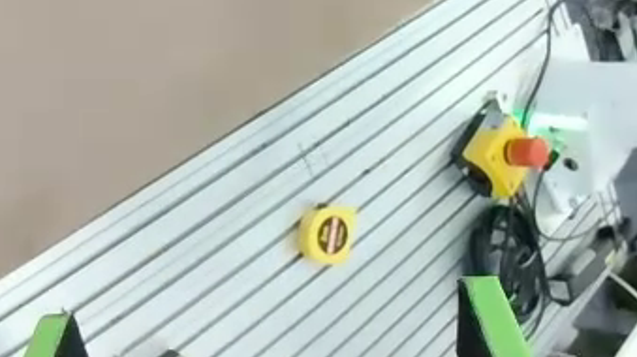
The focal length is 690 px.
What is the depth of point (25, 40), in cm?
40.2
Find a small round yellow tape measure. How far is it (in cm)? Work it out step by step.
Position in the image: (327, 226)
Opposite edges: (324, 263), (329, 207)
Size in pixels = √((329 − 324)² + (263 − 207)²) = 56 px
Actual size ≈ 5.7 cm
Depth = focal length × actual size ÷ size in pixels = 690 × 5.7 ÷ 56 = 70.2 cm
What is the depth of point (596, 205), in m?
1.005
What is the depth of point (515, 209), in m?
0.844
